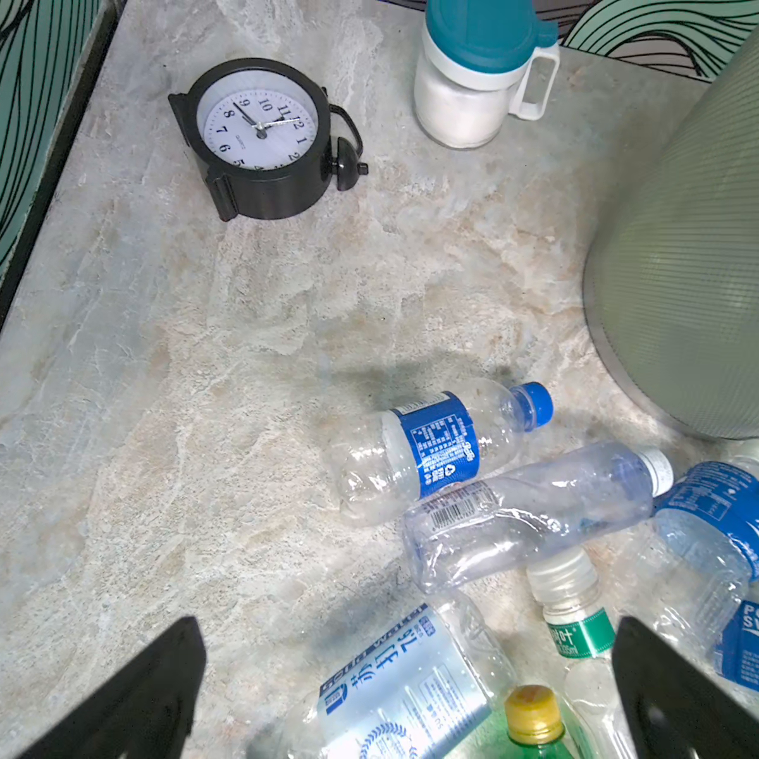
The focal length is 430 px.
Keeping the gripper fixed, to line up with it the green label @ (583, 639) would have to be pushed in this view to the left.
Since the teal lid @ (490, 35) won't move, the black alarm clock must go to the right in the image to meet it.
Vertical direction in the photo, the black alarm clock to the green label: down.
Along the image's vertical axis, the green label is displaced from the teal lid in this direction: down.
